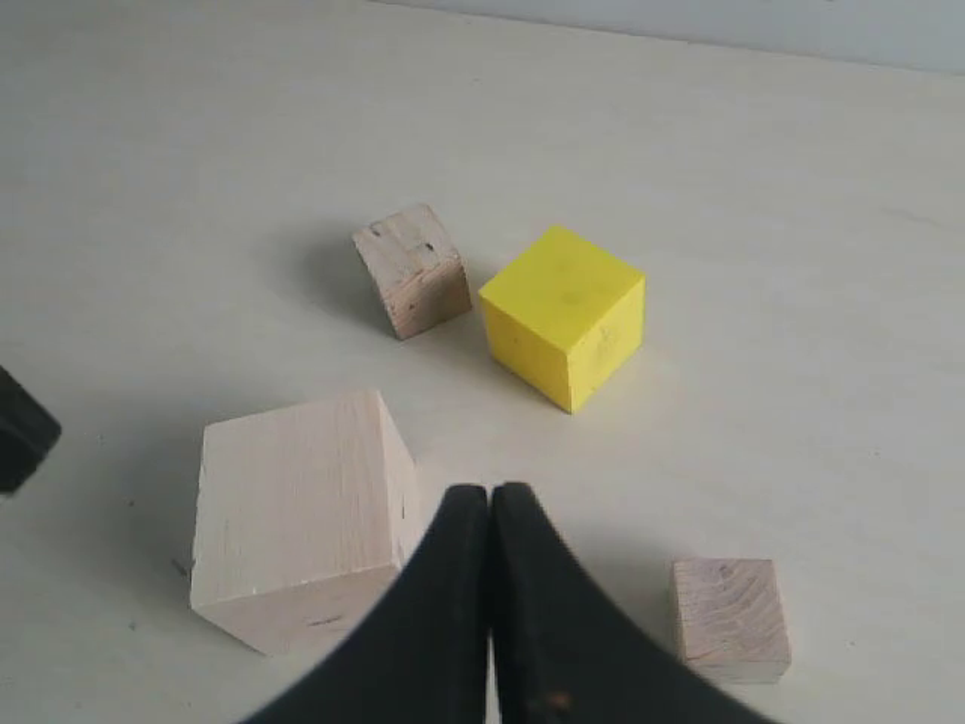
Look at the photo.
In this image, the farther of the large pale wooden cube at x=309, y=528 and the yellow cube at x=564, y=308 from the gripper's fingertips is the yellow cube.
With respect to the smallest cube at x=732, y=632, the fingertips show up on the left side of the frame.
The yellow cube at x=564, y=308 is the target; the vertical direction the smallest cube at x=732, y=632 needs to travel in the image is up.
